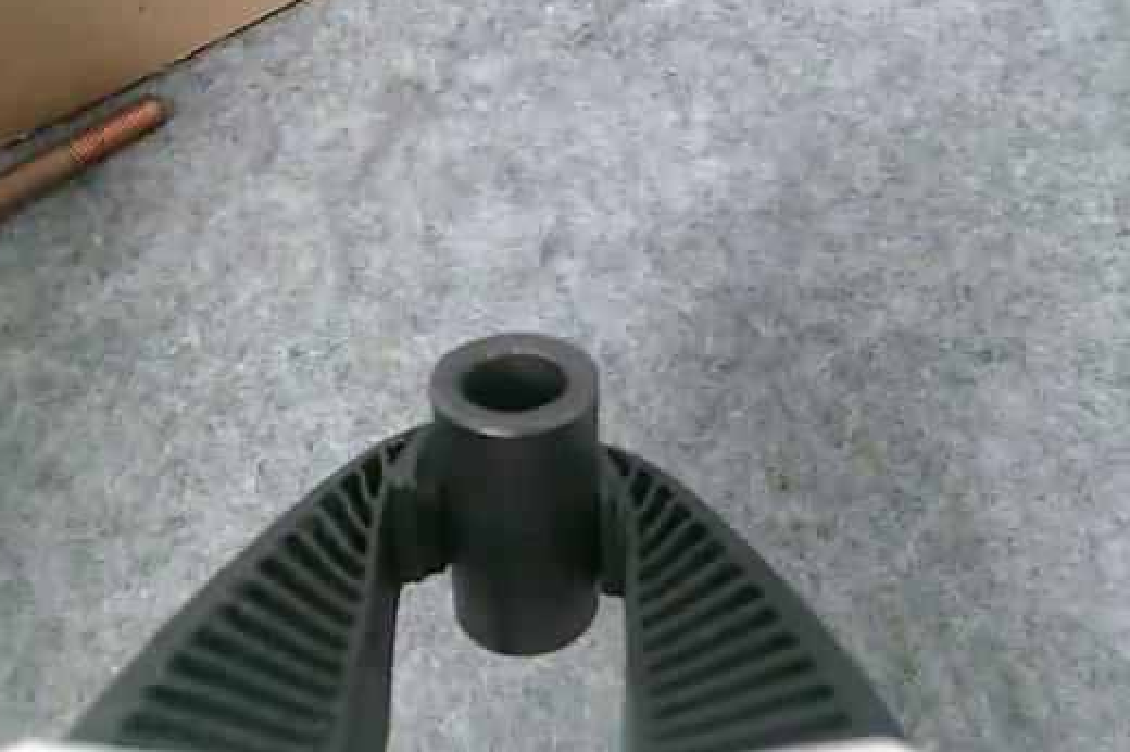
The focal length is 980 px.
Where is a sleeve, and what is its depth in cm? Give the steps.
Position in the image: (513, 500)
Edges: (504, 652), (509, 333)
Size in pixels = √((509 − 504)² + (652 − 333)²) = 319 px
Physical size ≈ 4.2 cm
Distance = focal length × physical size / size in pixels = 980 × 4.2 / 319 = 12.9 cm
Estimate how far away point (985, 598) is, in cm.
21.1
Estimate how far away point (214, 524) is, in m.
0.24
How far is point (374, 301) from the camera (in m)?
0.25
